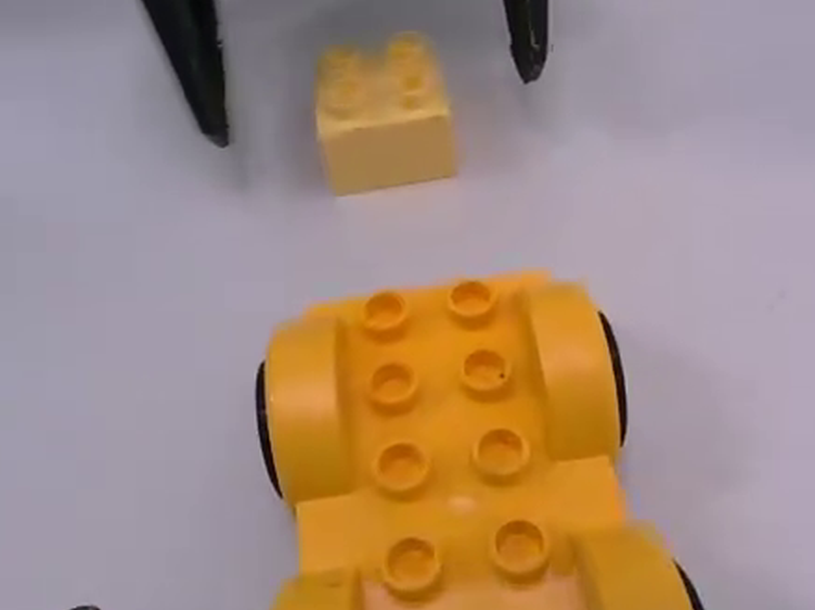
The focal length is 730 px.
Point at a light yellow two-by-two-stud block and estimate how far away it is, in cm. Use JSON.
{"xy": [381, 110], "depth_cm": 17.5}
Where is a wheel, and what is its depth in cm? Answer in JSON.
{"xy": [262, 403], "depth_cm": 12.9}
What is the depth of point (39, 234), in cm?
18.8
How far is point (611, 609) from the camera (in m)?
0.094
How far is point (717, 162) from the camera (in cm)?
18.7
